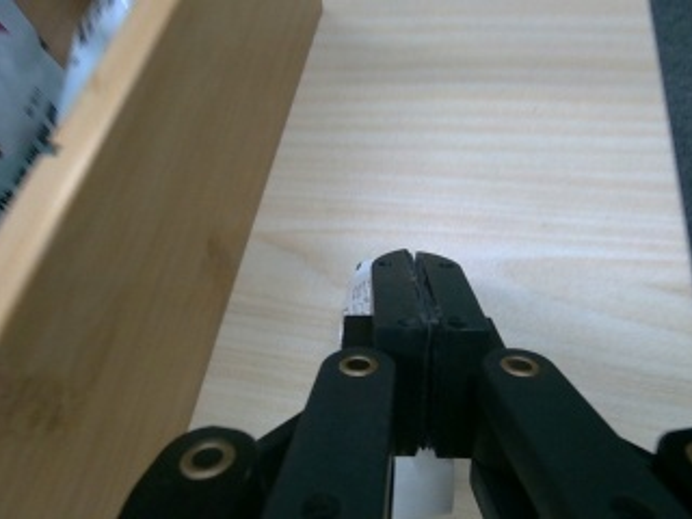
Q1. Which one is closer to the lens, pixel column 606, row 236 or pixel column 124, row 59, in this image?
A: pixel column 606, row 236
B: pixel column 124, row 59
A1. B: pixel column 124, row 59

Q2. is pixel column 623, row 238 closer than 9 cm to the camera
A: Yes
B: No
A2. B: No

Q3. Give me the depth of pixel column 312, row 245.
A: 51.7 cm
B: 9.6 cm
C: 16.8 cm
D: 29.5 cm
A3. C: 16.8 cm

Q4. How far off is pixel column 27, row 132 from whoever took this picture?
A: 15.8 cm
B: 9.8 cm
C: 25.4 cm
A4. A: 15.8 cm

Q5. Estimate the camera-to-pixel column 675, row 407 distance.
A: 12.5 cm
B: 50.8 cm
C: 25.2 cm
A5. A: 12.5 cm

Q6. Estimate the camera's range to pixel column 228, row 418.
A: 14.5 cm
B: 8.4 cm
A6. A: 14.5 cm

